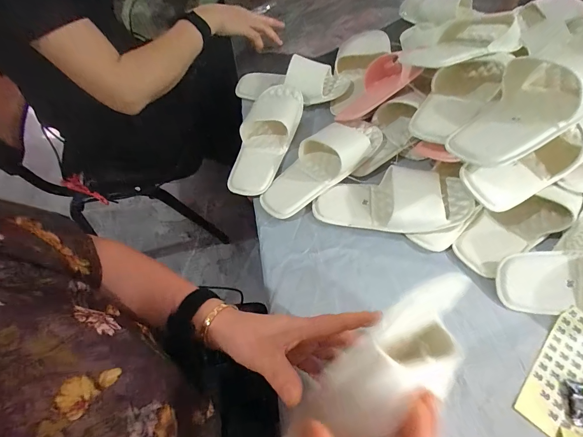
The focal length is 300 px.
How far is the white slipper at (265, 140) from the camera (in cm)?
54.3
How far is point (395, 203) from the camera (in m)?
0.434
